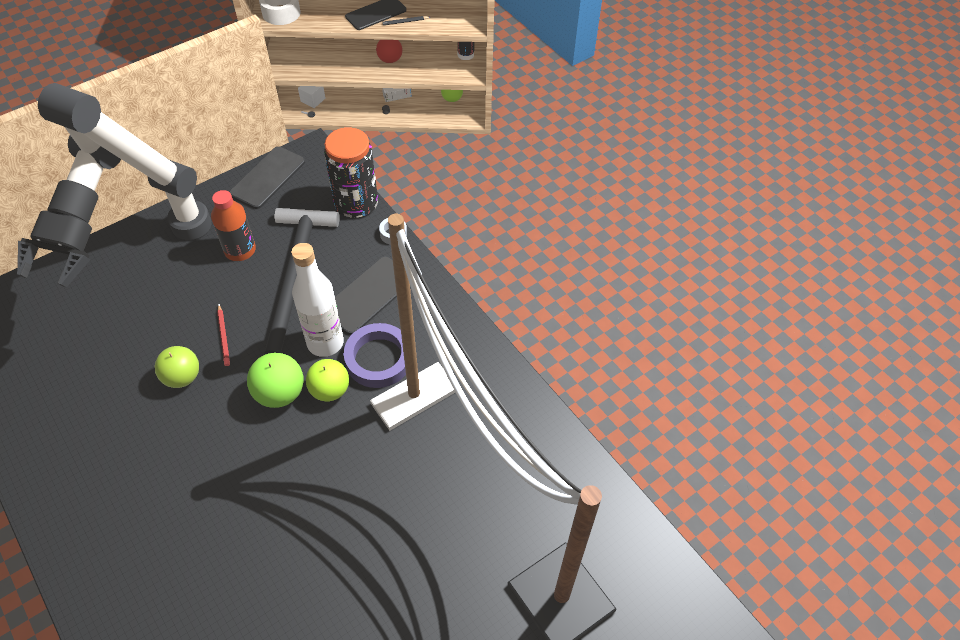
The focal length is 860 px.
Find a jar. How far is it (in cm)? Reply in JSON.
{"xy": [351, 172], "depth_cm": 144.5}
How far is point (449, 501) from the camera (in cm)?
123.9
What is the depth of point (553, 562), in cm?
117.4
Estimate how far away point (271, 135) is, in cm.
192.0
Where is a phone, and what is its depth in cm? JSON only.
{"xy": [267, 177], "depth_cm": 158.8}
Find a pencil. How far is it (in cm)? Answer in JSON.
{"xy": [223, 336], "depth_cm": 138.6}
